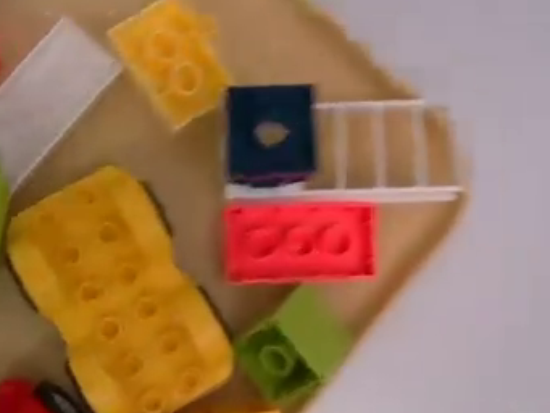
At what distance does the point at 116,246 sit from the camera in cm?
24.3

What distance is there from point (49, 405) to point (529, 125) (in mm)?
255

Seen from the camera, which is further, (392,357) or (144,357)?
(392,357)

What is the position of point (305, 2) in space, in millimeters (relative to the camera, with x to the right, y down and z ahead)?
(14, -95, 301)

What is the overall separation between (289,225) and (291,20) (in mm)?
98

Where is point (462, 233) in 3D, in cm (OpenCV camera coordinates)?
(8.6, 1.3, 30.5)

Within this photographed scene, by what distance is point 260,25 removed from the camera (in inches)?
11.53

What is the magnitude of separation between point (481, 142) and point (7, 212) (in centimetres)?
22.1

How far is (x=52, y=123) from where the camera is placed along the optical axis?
256mm

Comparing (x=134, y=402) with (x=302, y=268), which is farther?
(x=302, y=268)

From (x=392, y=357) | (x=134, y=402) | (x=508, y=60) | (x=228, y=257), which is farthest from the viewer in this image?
(x=508, y=60)

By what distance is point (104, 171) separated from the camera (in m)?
0.250

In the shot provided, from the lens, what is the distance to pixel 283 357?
253 millimetres

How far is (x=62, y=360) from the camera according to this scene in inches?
10.02

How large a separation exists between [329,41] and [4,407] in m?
0.211

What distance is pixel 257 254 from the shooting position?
26.5cm

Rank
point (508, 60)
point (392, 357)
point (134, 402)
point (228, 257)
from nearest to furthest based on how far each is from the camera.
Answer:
point (134, 402)
point (228, 257)
point (392, 357)
point (508, 60)

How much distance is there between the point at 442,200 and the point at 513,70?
8.0cm

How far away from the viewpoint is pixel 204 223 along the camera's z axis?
27.6 centimetres

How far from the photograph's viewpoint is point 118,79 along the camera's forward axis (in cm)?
27.6

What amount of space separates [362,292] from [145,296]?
9.8 cm

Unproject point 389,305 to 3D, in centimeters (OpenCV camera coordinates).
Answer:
(5.0, 4.4, 28.5)

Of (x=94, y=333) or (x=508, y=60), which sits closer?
(x=94, y=333)
